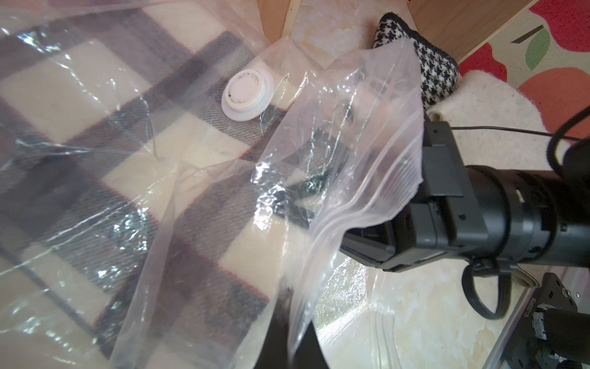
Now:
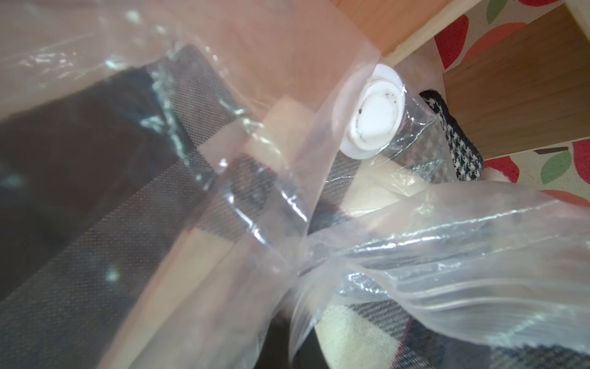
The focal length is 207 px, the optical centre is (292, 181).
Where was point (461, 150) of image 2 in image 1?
[429, 56]
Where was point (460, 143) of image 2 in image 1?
[427, 51]
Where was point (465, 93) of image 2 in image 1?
[428, 12]
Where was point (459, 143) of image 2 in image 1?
[426, 51]
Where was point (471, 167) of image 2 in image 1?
[443, 68]
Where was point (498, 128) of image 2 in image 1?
[462, 28]
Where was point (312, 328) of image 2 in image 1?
moved
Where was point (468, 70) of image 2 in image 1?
out of view
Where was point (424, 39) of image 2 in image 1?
out of view
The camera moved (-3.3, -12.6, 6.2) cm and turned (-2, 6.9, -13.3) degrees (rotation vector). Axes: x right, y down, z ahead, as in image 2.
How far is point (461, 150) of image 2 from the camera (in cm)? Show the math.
In image 1: (429, 56)
Lens distortion: small, but non-square pixels can throw off triangulation
Depth by eye ≈ 35.3 cm
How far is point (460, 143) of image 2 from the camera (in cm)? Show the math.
In image 1: (427, 51)
Lens distortion: small, but non-square pixels can throw off triangulation
Depth by eye ≈ 35.6 cm
